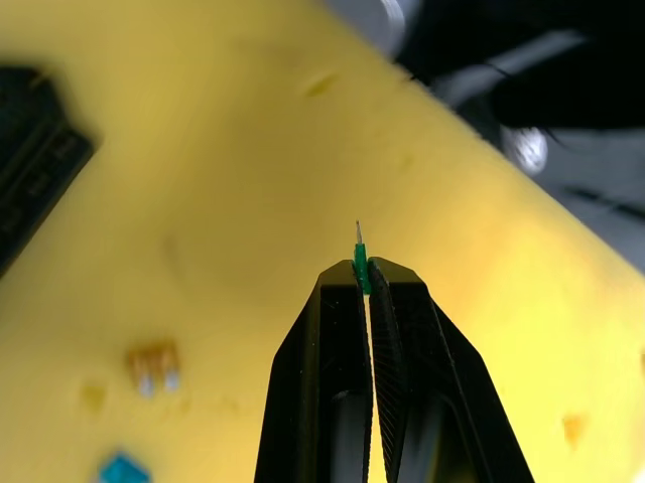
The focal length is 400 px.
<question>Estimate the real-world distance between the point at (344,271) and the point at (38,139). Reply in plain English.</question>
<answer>The distance of the point at (344,271) from the point at (38,139) is about 105 mm.</answer>
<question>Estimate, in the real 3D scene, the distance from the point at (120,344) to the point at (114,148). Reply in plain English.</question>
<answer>In the real scene, the point at (120,344) and the point at (114,148) are separated by 71 mm, point to point.</answer>
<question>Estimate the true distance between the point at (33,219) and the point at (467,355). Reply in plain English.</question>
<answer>Straight-line distance, the point at (33,219) to the point at (467,355): 127 mm.</answer>
